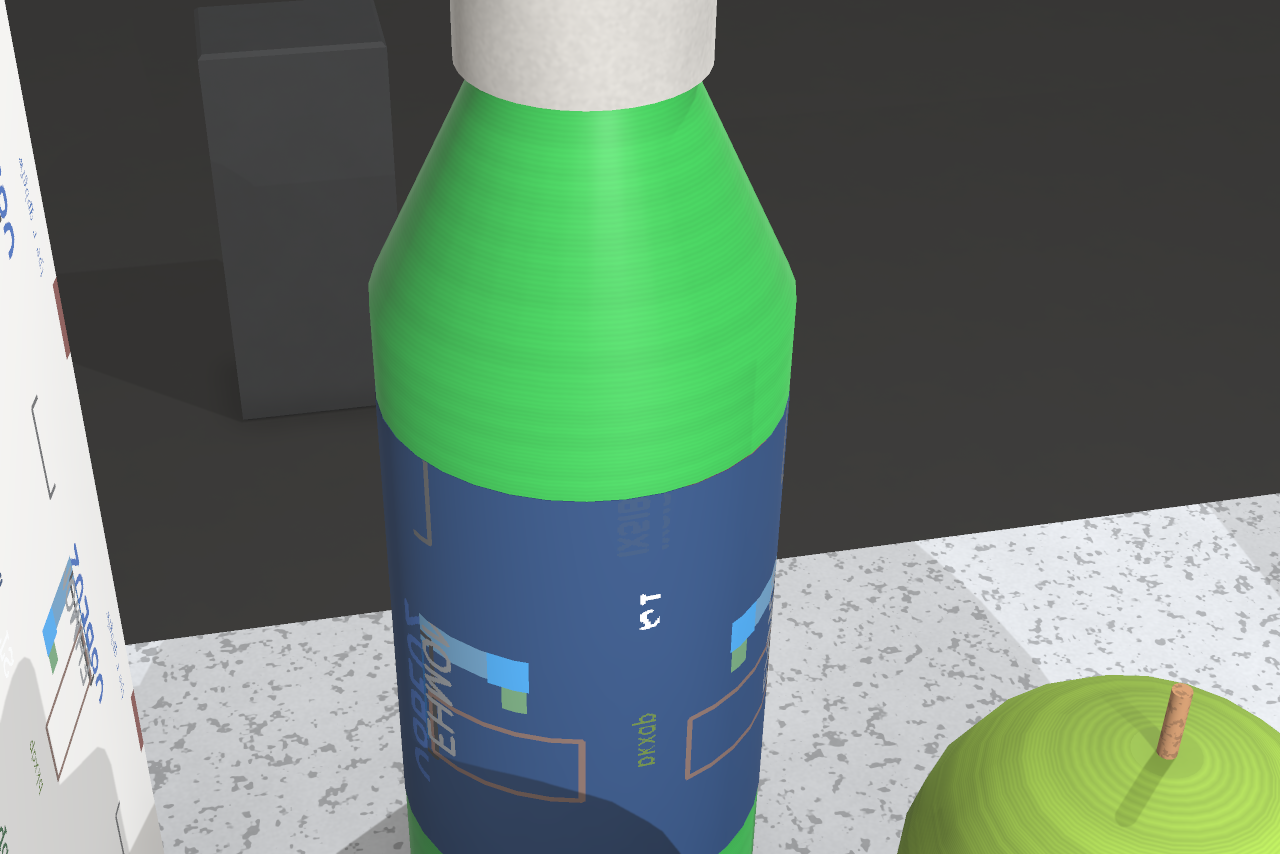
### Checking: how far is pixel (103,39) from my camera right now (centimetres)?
approx. 260.7 centimeters

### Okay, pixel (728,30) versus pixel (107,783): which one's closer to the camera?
pixel (107,783)

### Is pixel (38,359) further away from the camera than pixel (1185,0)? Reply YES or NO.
NO

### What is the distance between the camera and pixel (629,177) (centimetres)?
approx. 20.4 centimeters

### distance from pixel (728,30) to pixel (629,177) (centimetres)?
approx. 253.6 centimeters

